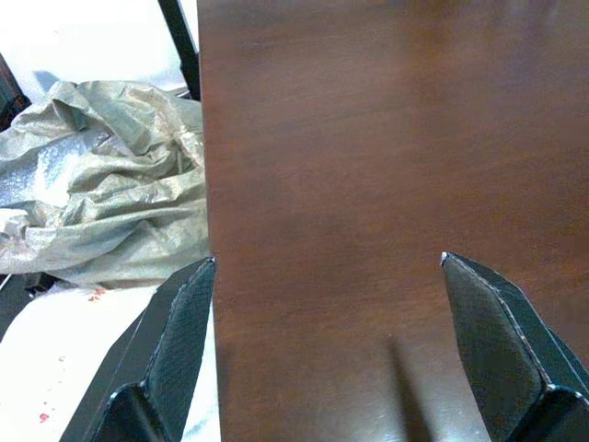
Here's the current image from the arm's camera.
- point (86, 269) camera distance: 71.6 cm
- depth reading for point (21, 284): 78.6 cm
- camera range to point (155, 325): 7.5 cm
